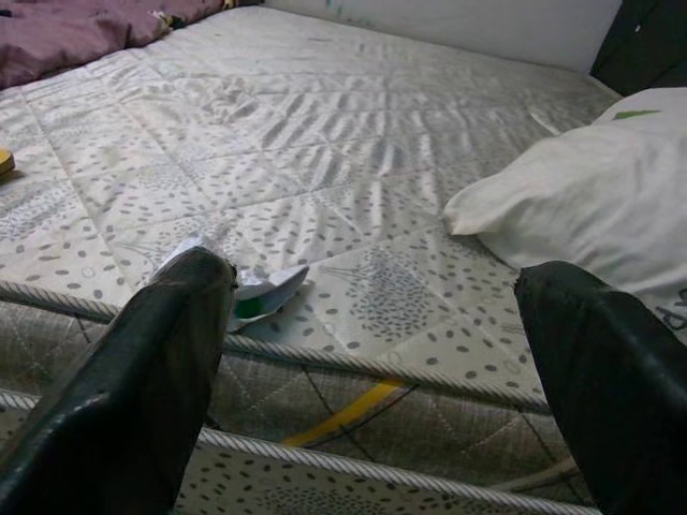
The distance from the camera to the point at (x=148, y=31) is 32 in.
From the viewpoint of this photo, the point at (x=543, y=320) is 4 in away.
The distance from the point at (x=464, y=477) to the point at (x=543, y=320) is 10 in.
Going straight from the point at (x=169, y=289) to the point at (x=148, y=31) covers 36 in.
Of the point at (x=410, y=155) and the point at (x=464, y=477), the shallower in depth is the point at (x=464, y=477).
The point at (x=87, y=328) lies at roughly 11 in from the camera.
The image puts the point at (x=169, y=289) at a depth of 3 in.
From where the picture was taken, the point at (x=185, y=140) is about 20 in away.
